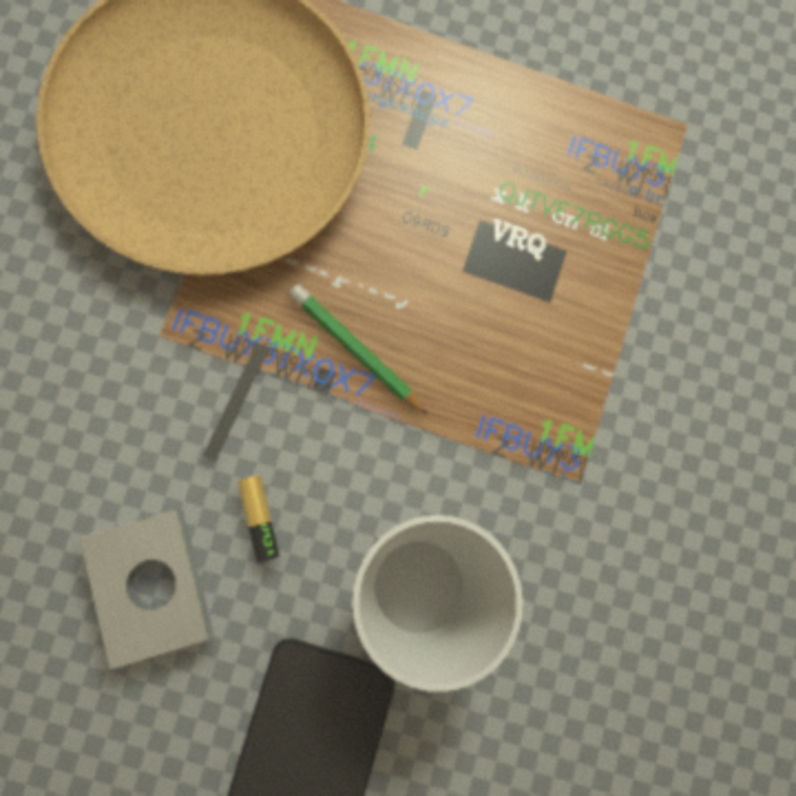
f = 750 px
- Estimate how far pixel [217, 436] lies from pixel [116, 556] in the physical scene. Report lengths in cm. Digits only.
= 8.9
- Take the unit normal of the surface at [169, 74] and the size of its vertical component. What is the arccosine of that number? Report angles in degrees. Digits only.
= 0
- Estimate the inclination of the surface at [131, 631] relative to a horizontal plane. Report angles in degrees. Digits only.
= 0
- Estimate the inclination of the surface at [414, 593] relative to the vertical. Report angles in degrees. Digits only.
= 90
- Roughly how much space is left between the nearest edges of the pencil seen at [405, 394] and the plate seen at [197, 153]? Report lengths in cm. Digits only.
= 2.0
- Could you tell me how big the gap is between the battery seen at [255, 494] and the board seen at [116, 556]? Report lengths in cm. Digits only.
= 3.5
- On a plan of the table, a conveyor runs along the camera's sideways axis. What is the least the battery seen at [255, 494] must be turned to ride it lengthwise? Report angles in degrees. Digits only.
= 75
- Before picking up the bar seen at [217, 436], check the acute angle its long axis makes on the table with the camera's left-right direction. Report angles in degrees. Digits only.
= 67
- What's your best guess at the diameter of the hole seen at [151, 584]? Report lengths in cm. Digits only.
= 2.8
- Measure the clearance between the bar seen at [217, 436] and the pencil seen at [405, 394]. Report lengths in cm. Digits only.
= 3.2
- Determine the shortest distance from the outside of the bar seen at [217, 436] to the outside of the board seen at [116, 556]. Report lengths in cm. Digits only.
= 3.4
